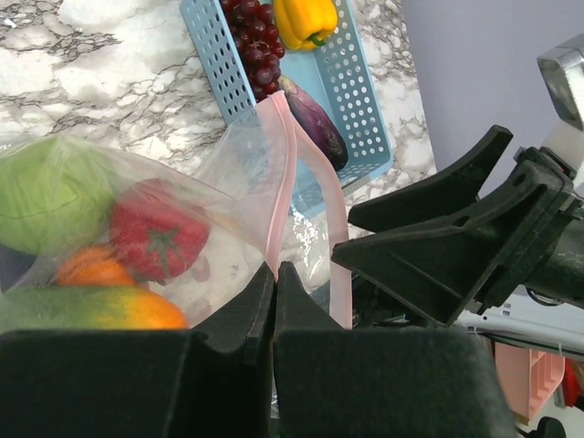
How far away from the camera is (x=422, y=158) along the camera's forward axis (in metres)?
0.735

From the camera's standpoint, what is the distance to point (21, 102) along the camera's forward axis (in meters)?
0.324

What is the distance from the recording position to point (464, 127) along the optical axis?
729 millimetres

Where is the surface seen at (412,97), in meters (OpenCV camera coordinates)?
(0.237, -0.254, 0.716)

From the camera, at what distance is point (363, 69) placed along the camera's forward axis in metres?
0.499

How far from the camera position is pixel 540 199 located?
163 mm

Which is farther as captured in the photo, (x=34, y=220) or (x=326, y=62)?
(x=326, y=62)

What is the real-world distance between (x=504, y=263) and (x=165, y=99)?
0.376 m

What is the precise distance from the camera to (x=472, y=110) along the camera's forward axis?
0.705 m

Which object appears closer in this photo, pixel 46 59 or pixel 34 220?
pixel 34 220

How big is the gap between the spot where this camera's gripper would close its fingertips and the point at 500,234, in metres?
0.117

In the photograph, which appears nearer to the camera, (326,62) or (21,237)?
(21,237)

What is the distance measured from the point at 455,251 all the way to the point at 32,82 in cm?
38.7

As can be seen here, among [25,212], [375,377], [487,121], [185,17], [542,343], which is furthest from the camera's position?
[487,121]

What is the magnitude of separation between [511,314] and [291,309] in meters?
0.471

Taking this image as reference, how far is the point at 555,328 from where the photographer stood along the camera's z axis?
16.93 inches

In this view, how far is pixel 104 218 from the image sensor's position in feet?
0.910

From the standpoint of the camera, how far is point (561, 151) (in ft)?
0.626

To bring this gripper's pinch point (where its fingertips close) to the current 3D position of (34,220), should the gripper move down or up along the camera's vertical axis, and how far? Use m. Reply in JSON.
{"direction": "up", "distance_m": 0.021}

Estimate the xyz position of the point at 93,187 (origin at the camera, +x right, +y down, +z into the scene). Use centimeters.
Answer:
(-15.4, -2.8, 27.2)

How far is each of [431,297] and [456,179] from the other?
3.35 inches

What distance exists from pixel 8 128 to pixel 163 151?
139mm

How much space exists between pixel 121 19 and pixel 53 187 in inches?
8.98

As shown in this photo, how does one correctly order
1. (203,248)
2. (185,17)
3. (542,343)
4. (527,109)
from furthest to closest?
(527,109), (542,343), (185,17), (203,248)

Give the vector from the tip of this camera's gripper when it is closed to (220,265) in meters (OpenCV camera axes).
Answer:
(-0.057, 0.016, 0.155)

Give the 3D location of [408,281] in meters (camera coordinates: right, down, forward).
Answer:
(0.067, 0.034, 0.211)

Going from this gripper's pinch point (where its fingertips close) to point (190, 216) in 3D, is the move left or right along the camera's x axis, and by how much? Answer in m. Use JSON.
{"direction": "left", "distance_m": 0.079}
